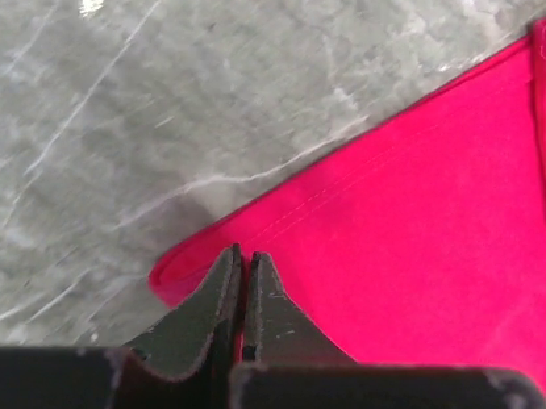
The z-distance from the camera to the point at x=416, y=258 is 0.25 m.
From where the picture was taken, the point at x=53, y=191 is about 0.17 m away.
From where the picture was taken, the point at x=317, y=342 is about 0.08 m away.
The camera is separated from the point at x=405, y=333 by 0.26 m.
distance from the point at x=355, y=176 to the point at x=317, y=342 is roughly 0.14 m
In the comparison between the point at x=355, y=176 and the point at x=395, y=403, the closer to the camera is the point at x=395, y=403.
